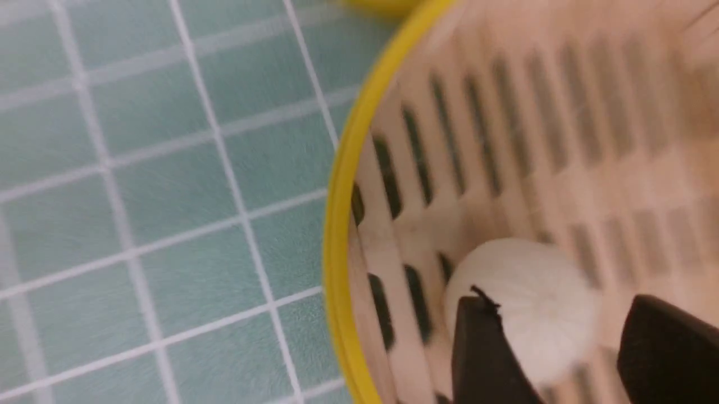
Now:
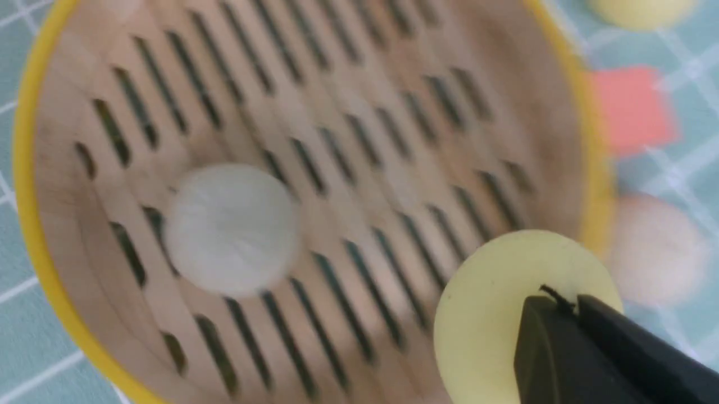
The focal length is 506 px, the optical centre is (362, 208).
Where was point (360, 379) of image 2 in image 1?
out of view
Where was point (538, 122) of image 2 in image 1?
out of view
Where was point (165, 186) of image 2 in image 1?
[433, 248]
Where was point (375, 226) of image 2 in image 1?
hidden
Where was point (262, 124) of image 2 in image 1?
[544, 200]
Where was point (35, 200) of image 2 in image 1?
[347, 240]
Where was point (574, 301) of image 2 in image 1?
on the gripper
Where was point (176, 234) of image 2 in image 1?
hidden
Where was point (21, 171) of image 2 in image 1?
[340, 205]
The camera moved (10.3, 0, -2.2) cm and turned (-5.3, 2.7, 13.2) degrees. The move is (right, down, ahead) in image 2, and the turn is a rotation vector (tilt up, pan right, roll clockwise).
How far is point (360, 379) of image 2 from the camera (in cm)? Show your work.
In image 1: out of view, so can't triangulate
Depth ≈ 21.4 cm
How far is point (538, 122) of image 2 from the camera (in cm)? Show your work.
In image 1: out of view, so can't triangulate
Depth ≈ 23.3 cm
